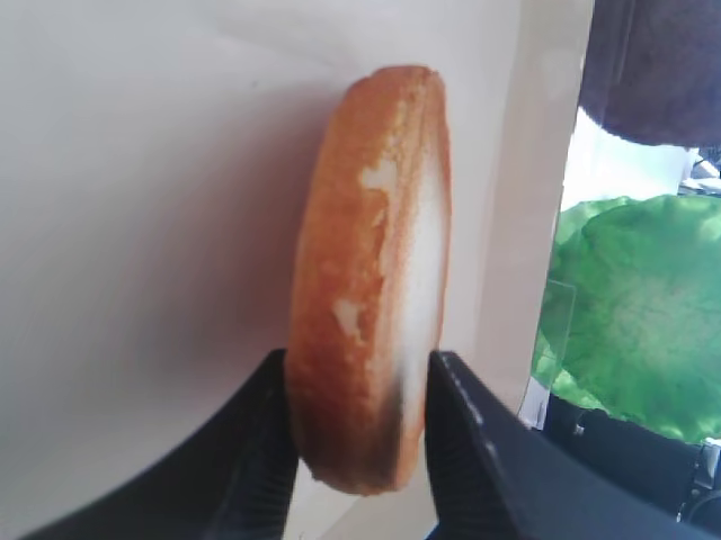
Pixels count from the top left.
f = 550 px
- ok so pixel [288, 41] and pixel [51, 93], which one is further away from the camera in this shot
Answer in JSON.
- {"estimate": "pixel [288, 41]"}
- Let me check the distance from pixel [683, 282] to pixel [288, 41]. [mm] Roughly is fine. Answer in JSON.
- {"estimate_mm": 211}
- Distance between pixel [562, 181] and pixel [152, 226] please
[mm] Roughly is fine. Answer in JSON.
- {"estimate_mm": 162}
